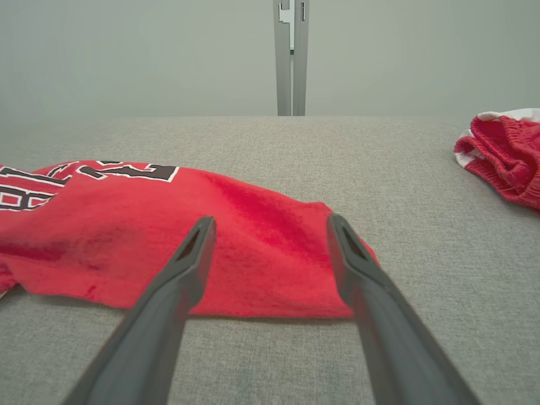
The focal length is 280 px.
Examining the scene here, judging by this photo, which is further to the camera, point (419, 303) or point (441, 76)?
point (441, 76)

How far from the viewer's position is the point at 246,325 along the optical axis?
0.175m

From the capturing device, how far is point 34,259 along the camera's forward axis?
187 millimetres

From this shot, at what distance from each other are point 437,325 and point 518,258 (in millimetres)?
93

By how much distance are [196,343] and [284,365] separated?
5.5 centimetres

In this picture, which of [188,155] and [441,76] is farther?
[441,76]

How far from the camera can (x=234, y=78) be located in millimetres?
722

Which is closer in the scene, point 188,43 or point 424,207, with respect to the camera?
point 424,207

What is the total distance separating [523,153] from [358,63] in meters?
0.527

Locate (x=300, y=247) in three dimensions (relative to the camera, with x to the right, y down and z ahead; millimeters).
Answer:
(21, 30, 189)

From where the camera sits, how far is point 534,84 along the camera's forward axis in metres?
0.660

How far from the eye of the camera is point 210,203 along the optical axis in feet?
0.676

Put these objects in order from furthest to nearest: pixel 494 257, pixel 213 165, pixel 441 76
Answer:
1. pixel 441 76
2. pixel 213 165
3. pixel 494 257

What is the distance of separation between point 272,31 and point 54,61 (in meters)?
0.611

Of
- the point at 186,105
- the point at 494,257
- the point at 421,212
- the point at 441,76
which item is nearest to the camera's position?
the point at 494,257

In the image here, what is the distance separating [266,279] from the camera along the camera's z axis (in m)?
0.173

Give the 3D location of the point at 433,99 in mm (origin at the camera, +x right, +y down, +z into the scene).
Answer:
(415, -261, 709)

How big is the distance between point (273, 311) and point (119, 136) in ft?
1.187

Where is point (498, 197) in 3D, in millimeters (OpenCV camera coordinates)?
(210, -5, 256)

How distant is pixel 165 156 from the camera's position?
1.106ft

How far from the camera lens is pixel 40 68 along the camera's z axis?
2.441ft

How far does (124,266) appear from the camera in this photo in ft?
0.594

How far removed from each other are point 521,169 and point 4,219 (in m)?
0.408
